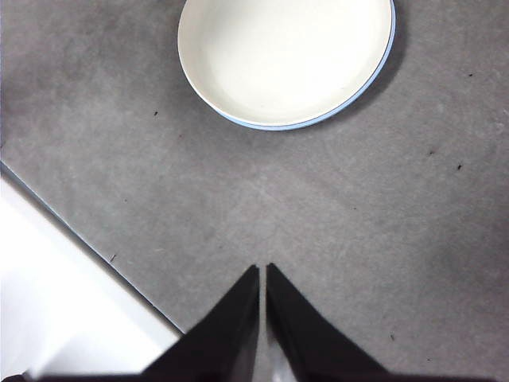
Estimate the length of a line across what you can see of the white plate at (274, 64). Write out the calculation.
Real size ≈ 18.9 cm
Edges: (182, 65), (382, 65)
Size in pixels = 382 - 182 = 200 px
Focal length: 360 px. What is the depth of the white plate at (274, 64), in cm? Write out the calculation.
Depth = focal length × real size / size in pixels = 360 × 18.9 / 200 = 34.0 cm
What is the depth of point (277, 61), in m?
0.361
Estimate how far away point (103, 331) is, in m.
0.343
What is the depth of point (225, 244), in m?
0.334
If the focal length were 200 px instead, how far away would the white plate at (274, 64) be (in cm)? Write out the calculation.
Depth = focal length × real size / size in pixels = 200 × 18.9 / 200 = 18.9 cm
